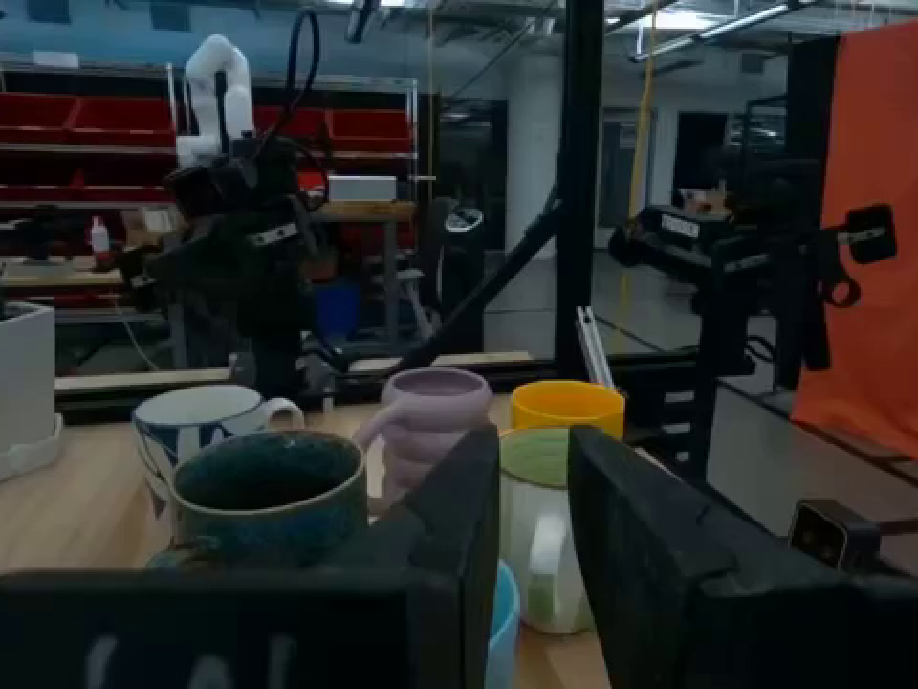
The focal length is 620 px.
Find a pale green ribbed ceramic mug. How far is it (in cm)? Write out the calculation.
Pixel: (534, 536)
Edges: (527, 428), (552, 632)
Span in the image = √((552 − 527)² + (632 − 428)²) = 206 px
Actual span ≈ 12.1 cm
Depth = focal length × actual span ÷ span in the image = 620 × 12.1 ÷ 206 = 36.4 cm
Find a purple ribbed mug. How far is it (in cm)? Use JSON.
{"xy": [458, 408], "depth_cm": 45.7}
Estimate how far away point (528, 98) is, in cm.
491.5
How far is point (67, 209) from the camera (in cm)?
321.9
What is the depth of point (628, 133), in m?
4.508
